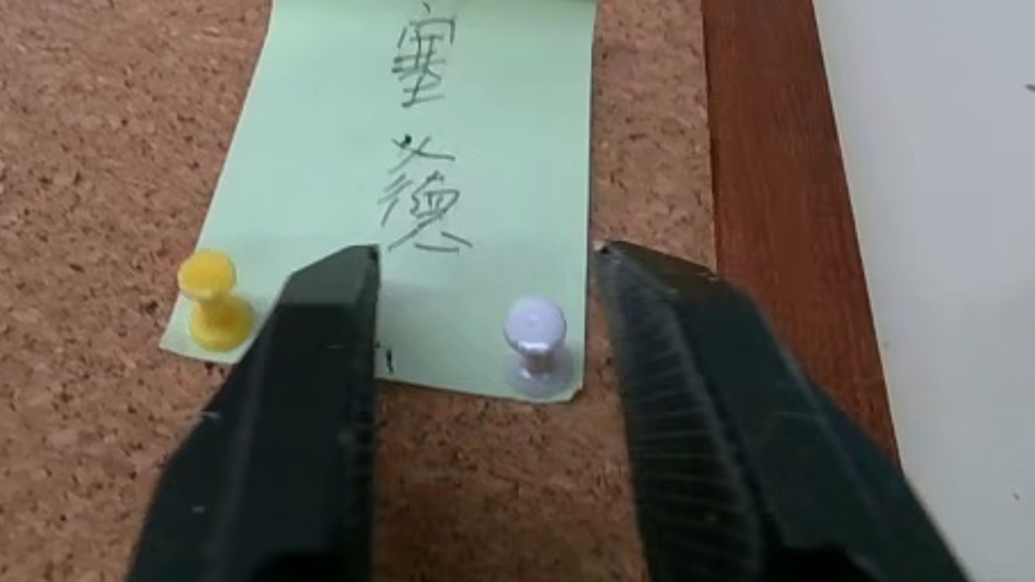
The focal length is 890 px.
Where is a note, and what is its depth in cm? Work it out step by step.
Position in the image: (417, 114)
Edges: (234, 144), (587, 181)
Span in pixels = √((587 − 234)² + (181 − 144)²) = 355 px
True span ≈ 5.0 cm
Distance = focal length × true span / span in pixels = 890 × 5.0 / 355 = 12.5 cm
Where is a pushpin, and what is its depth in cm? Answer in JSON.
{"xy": [219, 323], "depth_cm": 10.6}
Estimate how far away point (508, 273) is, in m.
0.11
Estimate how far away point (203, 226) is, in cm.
11.9
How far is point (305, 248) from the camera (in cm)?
11.5
